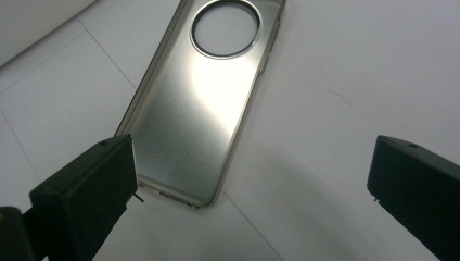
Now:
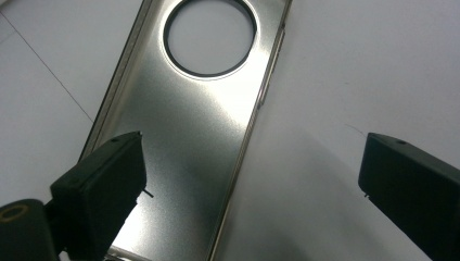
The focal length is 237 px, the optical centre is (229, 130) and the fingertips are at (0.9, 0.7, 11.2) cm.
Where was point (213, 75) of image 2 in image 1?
[225, 55]
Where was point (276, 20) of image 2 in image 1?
[273, 15]
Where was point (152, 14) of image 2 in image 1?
[184, 16]
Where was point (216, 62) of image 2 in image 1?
[228, 47]
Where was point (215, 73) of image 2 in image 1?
[227, 54]
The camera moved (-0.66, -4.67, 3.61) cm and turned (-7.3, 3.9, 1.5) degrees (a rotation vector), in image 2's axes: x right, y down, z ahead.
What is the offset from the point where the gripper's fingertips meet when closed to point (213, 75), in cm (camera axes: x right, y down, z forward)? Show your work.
Match in image 1: (225, 55)
Lens distortion: small
With the camera's turn undone = (225, 55) rotated by (7.3, -3.9, -1.5) degrees = (206, 20)
Shift in y = 20 - 75 = -55 px
Pixels from centre = 20 - 130 = -110 px
Depth = (focal length × move down - pixels from centre × move ahead) / shift = (237 × (-4.67) - (-110) × 3.61) / (-55) = (-1106.79 - (-397.1)) / (-55) = -709.69 / (-55) = 12.9 cm
Right of the camera = (x - centre x) × depth / focal length = (213 - 229) × 12.9 / 237 = -0.9 cm
Down from the camera = (y - centre y) × depth / focal length = (75 - 130) × 12.9 / 237 = -3.0 cm
From the fingertips = (right, down, depth) - fingertips = (-0.9, -3.0, 12.9) - (0.9, 0.7, 11.2) = (-1.8, -3.7, 1.7) cm
Between the fingers? no
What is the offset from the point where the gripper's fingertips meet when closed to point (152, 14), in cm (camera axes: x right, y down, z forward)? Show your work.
Match in image 1: (184, 16)
Lens distortion: small
With the camera's turn undone = (184, 16) rotated by (7.3, -3.9, -1.5) degrees = (159, -25)
Shift in y = -25 - 14 = -39 px
Pixels from centre = -25 - 130 = -155 px
Depth = (focal length × move down - pixels from centre × move ahead) / shift = (237 × (-4.67) - (-155) × 3.61) / (-39) = (-1106.79 - (-559.55)) / (-39) = -547.24 / (-39) = 14.0 cm
Right of the camera = (x - centre x) × depth / focal length = (152 - 229) × 14.0 / 237 = -4.5 cm
Down from the camera = (y - centre y) × depth / focal length = (14 - 130) × 14.0 / 237 = -6.9 cm
From the fingertips = (right, down, depth) - fingertips = (-4.5, -6.9, 14.0) - (0.9, 0.7, 11.2) = (-5.4, -7.6, 2.8) cm
Between the fingers? no
